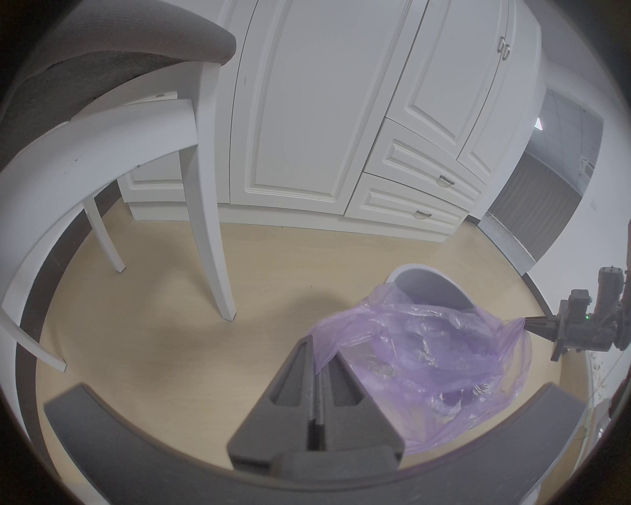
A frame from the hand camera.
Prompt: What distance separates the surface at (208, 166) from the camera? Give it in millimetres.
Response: 136 millimetres

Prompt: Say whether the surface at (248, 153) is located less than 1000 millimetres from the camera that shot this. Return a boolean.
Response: true

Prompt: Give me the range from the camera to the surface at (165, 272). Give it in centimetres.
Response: 36.4 centimetres

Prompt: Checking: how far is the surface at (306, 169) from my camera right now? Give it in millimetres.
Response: 479 millimetres

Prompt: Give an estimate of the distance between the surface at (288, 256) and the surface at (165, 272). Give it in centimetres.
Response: 36.0 centimetres

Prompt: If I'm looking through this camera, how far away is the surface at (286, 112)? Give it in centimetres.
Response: 34.9 centimetres

